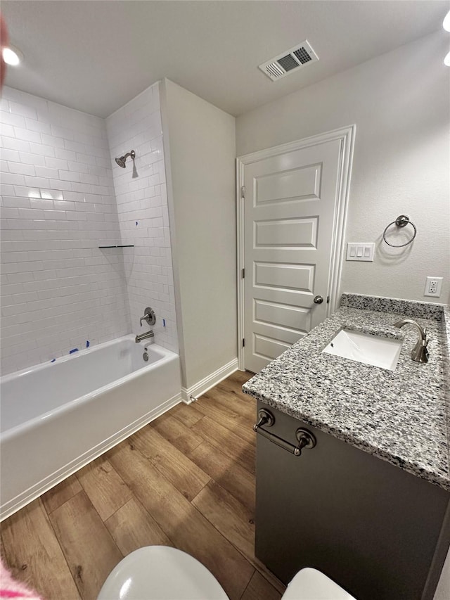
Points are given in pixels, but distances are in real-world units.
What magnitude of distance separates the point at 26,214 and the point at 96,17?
4.19 ft

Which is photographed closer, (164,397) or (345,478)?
(345,478)

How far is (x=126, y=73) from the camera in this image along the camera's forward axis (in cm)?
155

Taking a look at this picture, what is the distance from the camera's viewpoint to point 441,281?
4.76 feet

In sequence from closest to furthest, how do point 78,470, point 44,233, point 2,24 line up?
point 2,24
point 78,470
point 44,233

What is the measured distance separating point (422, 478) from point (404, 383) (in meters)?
0.39

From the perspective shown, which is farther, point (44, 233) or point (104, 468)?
point (44, 233)

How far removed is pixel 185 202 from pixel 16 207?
119cm

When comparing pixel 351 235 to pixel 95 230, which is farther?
pixel 95 230

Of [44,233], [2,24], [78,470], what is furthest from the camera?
[44,233]

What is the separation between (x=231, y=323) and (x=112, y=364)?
120 centimetres

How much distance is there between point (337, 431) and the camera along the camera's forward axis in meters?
0.70

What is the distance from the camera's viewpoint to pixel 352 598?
2.03 ft

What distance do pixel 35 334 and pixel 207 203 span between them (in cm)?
171

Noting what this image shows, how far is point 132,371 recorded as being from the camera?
2387 mm

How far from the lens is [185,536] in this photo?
1.21 m

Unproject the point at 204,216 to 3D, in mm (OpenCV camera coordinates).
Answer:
(-168, -673, 1999)

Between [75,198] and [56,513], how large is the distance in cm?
214

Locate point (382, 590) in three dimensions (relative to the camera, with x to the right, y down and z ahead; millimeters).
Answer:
(482, 887, 753)

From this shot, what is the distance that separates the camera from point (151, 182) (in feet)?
6.20

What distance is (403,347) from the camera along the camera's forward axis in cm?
121

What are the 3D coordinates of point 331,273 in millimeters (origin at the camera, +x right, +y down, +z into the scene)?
(797, -200, 1843)

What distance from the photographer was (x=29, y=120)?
174cm
